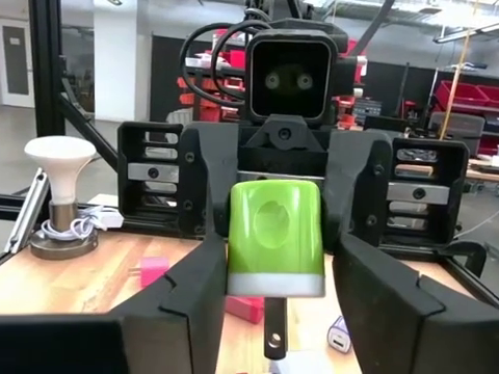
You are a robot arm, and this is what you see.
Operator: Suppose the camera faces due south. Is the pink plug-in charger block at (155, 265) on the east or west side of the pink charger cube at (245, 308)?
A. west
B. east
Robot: B. east
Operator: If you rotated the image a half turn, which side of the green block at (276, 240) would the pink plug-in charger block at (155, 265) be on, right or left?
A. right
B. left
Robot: A. right
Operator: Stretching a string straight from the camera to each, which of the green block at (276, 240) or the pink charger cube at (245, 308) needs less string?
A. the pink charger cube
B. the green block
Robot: B. the green block
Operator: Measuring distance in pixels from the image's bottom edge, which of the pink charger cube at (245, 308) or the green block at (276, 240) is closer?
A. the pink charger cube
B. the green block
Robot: A. the pink charger cube
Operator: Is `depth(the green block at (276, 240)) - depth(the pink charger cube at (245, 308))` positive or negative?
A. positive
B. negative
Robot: B. negative
